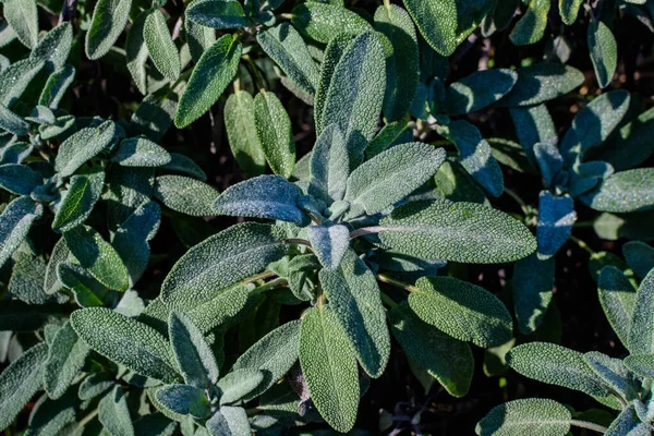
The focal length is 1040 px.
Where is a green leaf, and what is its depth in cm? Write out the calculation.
Pixel: (456, 232)
Endpoints: (380, 225), (535, 241)
Span in the image = √((535 − 380)² + (241 − 225)²) = 156 px
Real span ≈ 5.7 cm
Depth = focal length × real span / span in the image = 1040 × 5.7 / 156 = 38.0 cm
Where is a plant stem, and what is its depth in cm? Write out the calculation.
Pixel: (396, 282)
Endpoints: (377, 276), (416, 290)
Span in the image = √((416 − 377)² + (290 − 276)²) = 41 px
Real span ≈ 1.7 cm
Depth = focal length × real span / span in the image = 1040 × 1.7 / 41 = 43.1 cm
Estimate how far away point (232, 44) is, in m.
0.433
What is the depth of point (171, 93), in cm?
46.8
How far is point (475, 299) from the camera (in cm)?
42.1
